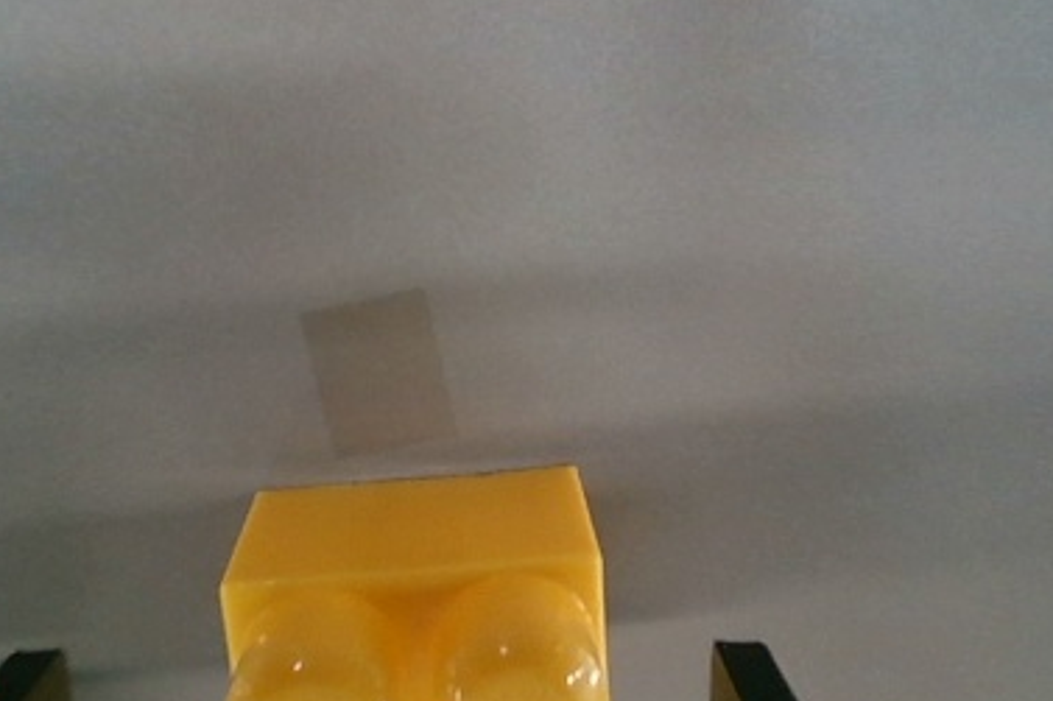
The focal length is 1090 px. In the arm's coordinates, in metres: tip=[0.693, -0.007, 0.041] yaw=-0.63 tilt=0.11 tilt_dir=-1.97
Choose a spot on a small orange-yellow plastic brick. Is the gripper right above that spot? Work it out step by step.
Small orange-yellow plastic brick: pixel (414, 629)
Spot straight below the gripper: (400, 600)
Error right in the picture ≈ 0.003 m
Error up in the picture ≈ -0.005 m
Picture right, in the arm's axes = (cos(yaw), sin(yaw)) = (cos(-0.63), sin(-0.63)) = (0.808, -0.589)
Picture up, in the arm's axes = (-sin(yaw), cos(yaw)) = (0.589, 0.808)
Move = error right × picture right + error up × picture up = 0.003 × (0.808, -0.589) + (-0.005) × (0.589, 0.808) = (-0.001, -0.006) m
Goal = tip + move = (0.693, -0.007) + (-0.001, -0.006) = (0.692, -0.013) m
Distance to move = √((-0.001)² + (-0.006)²) = 0.006 m
Lined up (within 0.02 m)? 0.006 < 0.02, so yes
